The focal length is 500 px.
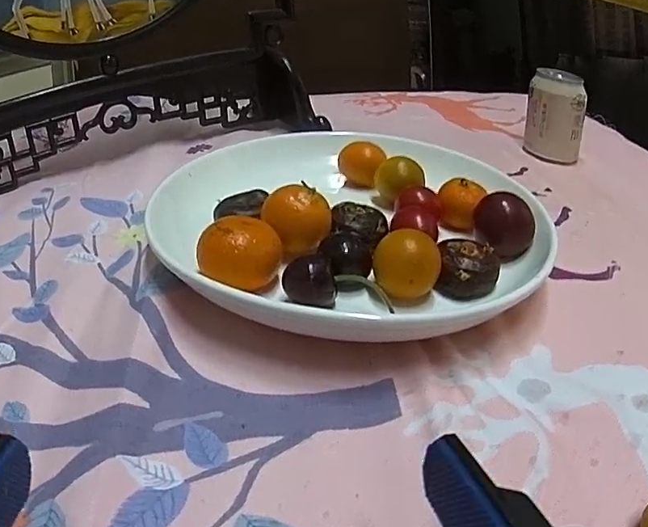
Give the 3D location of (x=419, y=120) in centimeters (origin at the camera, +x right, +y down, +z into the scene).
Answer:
(11.7, -16.7, 56.5)

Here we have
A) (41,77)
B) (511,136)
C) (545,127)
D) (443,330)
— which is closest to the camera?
(443,330)

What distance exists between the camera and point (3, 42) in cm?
33.0

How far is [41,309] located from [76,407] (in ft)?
0.296

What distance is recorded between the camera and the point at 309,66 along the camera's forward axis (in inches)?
45.19

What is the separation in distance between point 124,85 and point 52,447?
356mm

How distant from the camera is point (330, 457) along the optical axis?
0.187 metres

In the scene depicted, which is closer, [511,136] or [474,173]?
[474,173]

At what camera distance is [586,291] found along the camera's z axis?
0.289 m

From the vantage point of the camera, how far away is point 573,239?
33.8 cm

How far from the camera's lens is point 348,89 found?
118.6 cm

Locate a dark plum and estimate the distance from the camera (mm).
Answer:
(502,223), 284 mm

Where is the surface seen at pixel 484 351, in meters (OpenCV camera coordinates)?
(0.082, 0.042, 0.240)

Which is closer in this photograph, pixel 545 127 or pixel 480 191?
pixel 480 191

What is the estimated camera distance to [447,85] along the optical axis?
114.3cm

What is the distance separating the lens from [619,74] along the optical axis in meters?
1.289

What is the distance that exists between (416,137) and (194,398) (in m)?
0.392

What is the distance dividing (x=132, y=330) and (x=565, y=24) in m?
1.313
